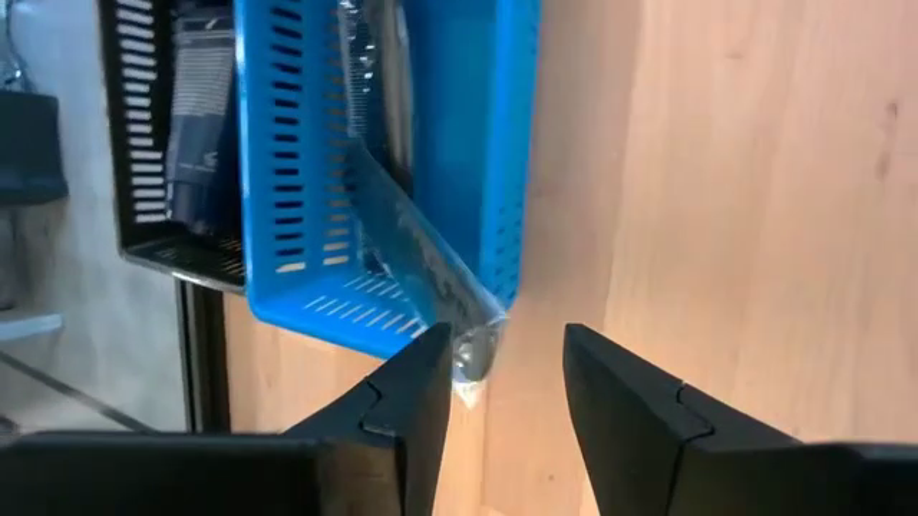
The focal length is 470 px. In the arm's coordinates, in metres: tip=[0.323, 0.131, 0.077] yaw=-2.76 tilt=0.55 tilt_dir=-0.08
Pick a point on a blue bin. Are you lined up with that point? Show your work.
Blue bin: at (313, 293)
Where the gripper would land: (594, 289)
Error right in the picture ≈ -0.114 m
Error up in the picture ≈ -0.005 m
Picture right, in the arm's axes = (cos(yaw), sin(yaw)) = (cos(-2.76), sin(-2.76)) = (-0.928, -0.372)
Picture up, in the arm's axes = (-sin(yaw), cos(yaw)) = (0.372, -0.928)
Move = error right × picture right + error up × picture up = -0.114 × (-0.928, -0.372) + (-0.005) × (0.372, -0.928) = (0.104, 0.047) m
Target = tip + move = (0.323, 0.131) + (0.104, 0.047) = (0.427, 0.178) m
Distance to move = √(0.104² + 0.047²) = 0.114 m
Lined up (within 0.02 m)? 0.114 ≥ 0.02, so no
